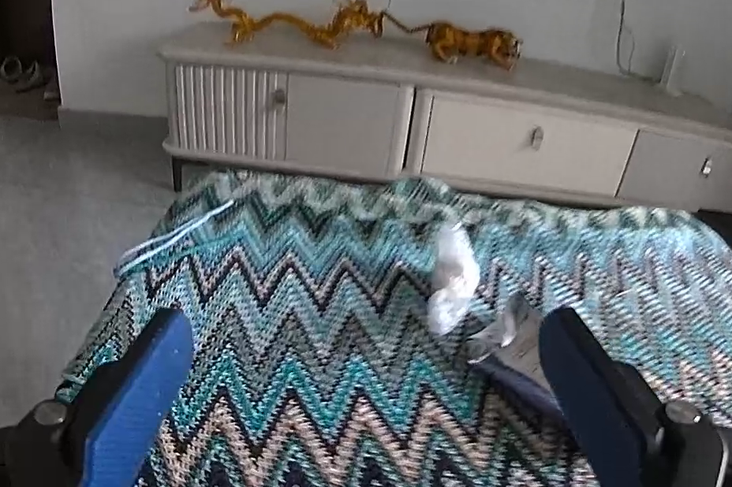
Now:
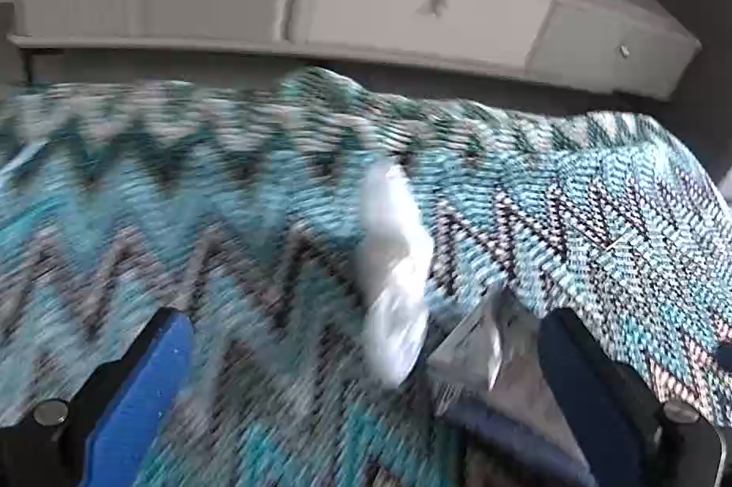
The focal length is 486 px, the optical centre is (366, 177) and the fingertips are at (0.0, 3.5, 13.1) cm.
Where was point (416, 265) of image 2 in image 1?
[467, 282]
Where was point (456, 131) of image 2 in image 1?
[513, 216]
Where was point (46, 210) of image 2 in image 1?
[236, 238]
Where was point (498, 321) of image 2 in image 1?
[515, 313]
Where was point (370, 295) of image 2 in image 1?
[433, 292]
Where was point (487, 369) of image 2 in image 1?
[502, 339]
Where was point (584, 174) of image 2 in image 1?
[607, 246]
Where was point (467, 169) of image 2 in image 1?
[513, 237]
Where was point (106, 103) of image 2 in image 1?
[277, 185]
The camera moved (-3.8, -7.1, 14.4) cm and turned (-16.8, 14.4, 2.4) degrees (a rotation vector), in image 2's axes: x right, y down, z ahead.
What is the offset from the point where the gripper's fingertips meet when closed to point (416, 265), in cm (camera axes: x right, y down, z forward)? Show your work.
Match in image 1: (467, 282)
Lens distortion: small
With the camera's turn undone = (467, 282) rotated by (16.8, -14.4, -2.4) degrees = (343, 135)
Disparity in y = 135 - 265 = -130 px
Pixels from centre = 135 - 177 = -42 px
Depth = (focal length * move down - pixels from centre * move ahead) / disparity = (486 * (-7.1) - (-42) * 14.4) / (-130) = (-3450.6 - (-604.8)) / (-130) = -2845.8 / (-130) = 21.9 cm
Right of the camera = (x - centre x) * depth / focal length = (416 - 366) * 21.9 / 486 = 2.3 cm
Down from the camera = (y - centre y) * depth / focal length = (265 - 177) * 21.9 / 486 = 4.0 cm
From the fingertips = (right, down, depth) - fingertips = (2.3, 4.0, 21.9) - (0.0, 3.5, 13.1) = (2.3, 0.5, 8.8) cm
Between the fingers? no
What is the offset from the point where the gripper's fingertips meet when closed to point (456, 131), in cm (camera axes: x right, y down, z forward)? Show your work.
Match in image 1: (513, 216)
Lens distortion: too large to triangulate
Depth: about 32.7 cm
Right of the camera = (x - centre x) * depth / focal length = (456 - 366) * 32.7 / 486 = 6.1 cm
Down from the camera = (y - centre y) * depth / focal length = (131 - 177) * 32.7 / 486 = -3.1 cm
From the fingertips = (right, down, depth) - fingertips = (6.1, -3.1, 32.7) - (0.0, 3.5, 13.1) = (6.1, -6.6, 19.6) cm
Between the fingers? no
